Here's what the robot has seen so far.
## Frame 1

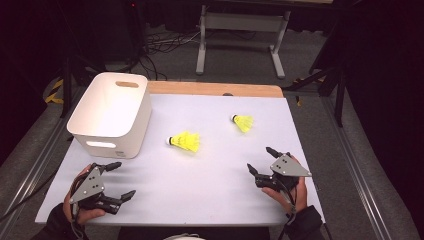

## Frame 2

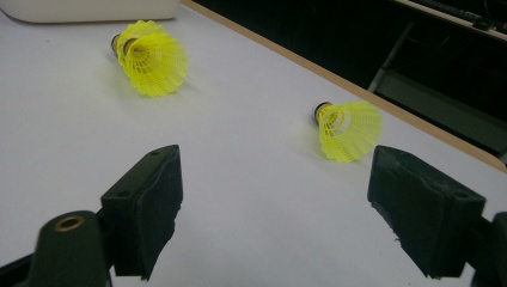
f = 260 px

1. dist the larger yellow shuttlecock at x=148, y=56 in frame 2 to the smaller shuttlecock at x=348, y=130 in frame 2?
approx 24 centimeters
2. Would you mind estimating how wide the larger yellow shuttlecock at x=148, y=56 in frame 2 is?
Maybe 6 centimeters.
